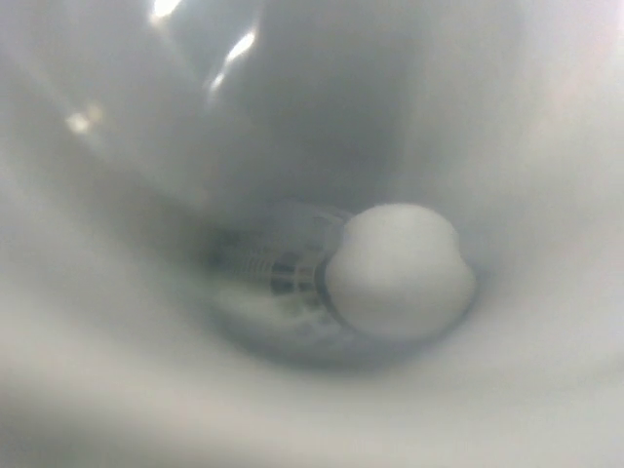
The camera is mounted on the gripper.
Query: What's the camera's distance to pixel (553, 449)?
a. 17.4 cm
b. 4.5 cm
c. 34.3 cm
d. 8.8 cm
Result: b
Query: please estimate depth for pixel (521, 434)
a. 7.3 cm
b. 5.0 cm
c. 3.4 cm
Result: b
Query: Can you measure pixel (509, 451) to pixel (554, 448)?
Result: 0.9 cm
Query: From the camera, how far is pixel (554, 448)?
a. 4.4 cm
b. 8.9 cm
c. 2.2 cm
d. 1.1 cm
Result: a
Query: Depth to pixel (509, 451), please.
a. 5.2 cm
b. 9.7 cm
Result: a
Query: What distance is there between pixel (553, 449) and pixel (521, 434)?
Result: 0.5 cm
